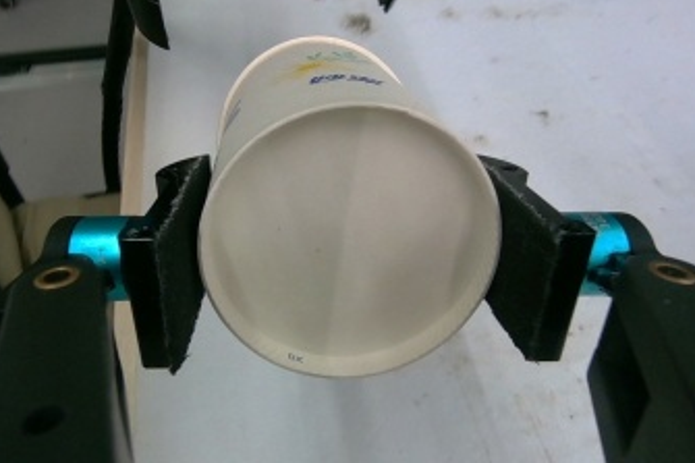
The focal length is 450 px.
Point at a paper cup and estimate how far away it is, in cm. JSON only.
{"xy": [351, 219], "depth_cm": 8.1}
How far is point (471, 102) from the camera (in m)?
0.30
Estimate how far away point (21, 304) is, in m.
0.06
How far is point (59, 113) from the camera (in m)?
1.23
